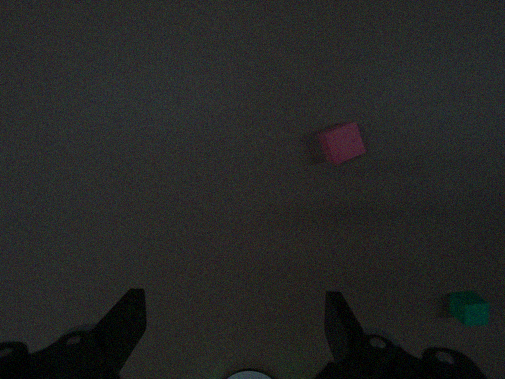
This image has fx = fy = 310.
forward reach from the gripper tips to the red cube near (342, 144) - 39 cm
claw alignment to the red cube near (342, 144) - Right by 16 cm, then up by 12 cm
